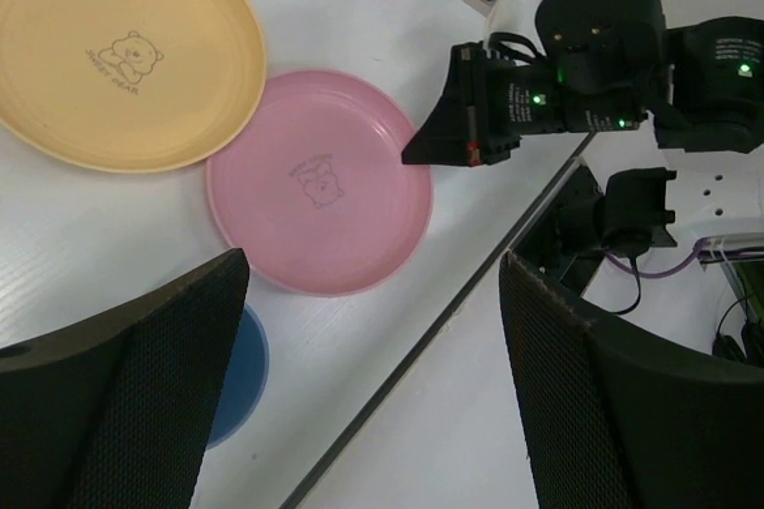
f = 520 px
Scanning the image from left to right, would you reach the blue cup before or after the gripper? Before.
In the camera image, does the blue cup fail to be on the gripper's left? No.
